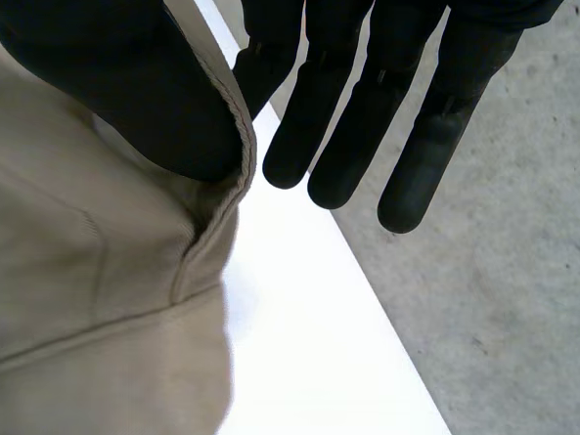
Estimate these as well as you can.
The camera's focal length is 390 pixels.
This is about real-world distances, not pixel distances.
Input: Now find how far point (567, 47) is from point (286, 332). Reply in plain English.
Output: Looks like 19.8in.
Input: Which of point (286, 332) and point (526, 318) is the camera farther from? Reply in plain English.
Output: Point (526, 318), it's more distant.
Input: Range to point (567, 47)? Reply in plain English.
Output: That's 19.6in.
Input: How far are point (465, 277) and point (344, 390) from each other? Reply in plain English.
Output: I'd say 10.5in.
